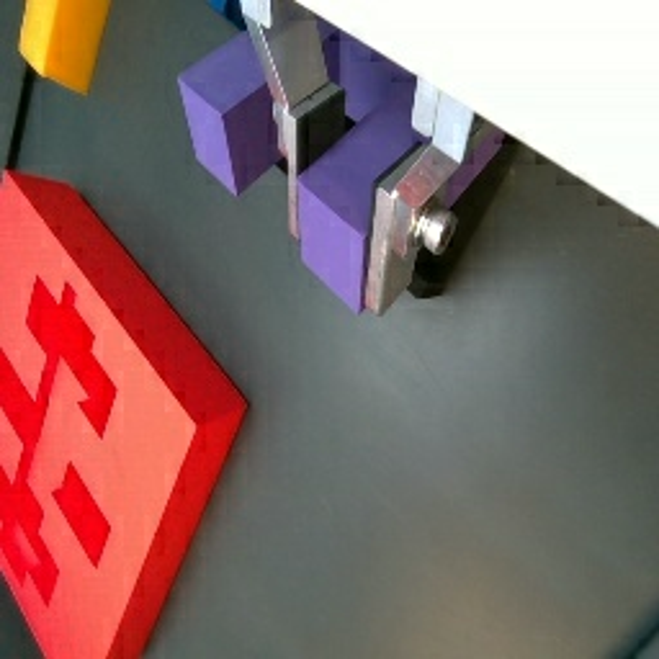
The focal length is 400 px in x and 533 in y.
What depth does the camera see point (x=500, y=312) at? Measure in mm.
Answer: That's 207 millimeters.
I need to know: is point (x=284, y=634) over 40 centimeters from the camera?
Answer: No
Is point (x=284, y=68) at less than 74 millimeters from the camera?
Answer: No
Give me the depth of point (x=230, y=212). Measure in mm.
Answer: About 280 millimeters.
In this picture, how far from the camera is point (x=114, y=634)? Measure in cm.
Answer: 28.2 centimeters from the camera.
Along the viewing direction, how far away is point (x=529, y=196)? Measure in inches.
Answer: I'd estimate 7.8 inches.
